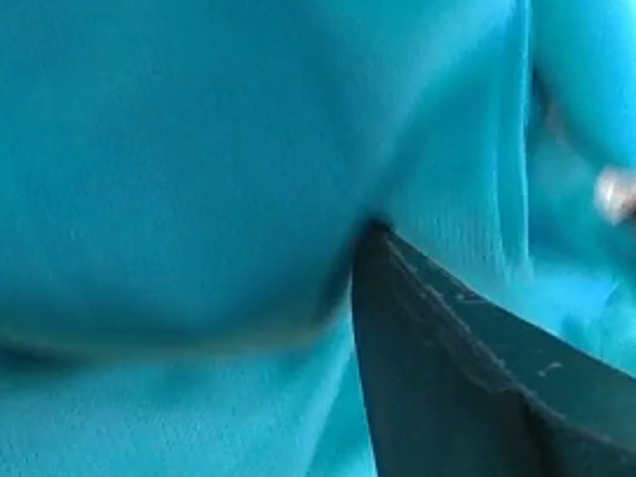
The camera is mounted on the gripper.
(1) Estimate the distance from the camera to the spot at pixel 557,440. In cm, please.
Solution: 7.0 cm or so.
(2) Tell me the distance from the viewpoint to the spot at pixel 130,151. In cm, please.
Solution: Roughly 12.6 cm.
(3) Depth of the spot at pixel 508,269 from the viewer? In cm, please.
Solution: Roughly 16.9 cm from the viewpoint.
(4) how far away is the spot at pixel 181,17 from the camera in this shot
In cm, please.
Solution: I'd say 12.3 cm.
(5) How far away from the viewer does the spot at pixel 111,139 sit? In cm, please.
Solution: Approximately 12.4 cm.
